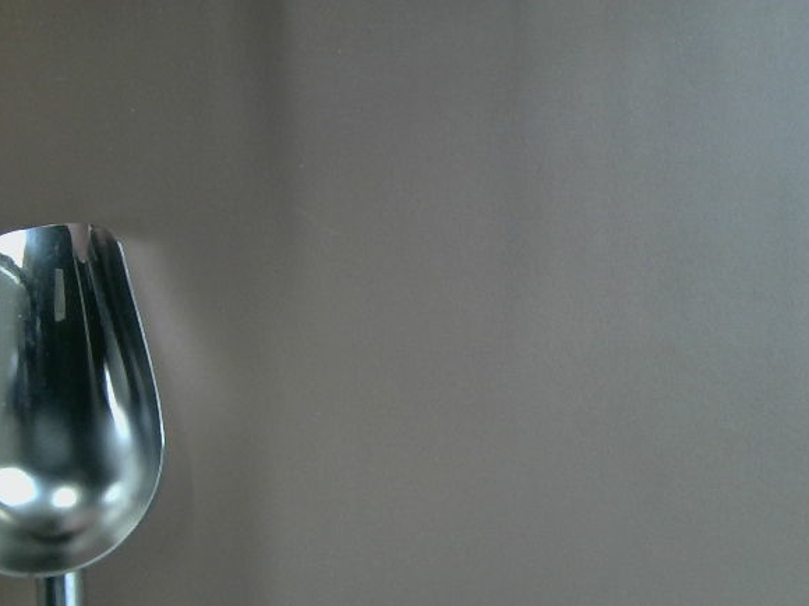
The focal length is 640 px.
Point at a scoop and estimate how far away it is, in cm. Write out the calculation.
Pixel: (45, 452)
Edge pixels: (29, 575), (74, 224)
Apparent span = sqrt((74 - 29)^2 + (575 - 224)^2) = 354 px
True span: about 14.9 cm
Distance = focal length * true span / apparent span = 640 * 14.9 / 354 = 26.9 cm
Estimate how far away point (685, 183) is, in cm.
29.3
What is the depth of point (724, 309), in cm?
29.7
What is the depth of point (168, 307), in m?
0.296
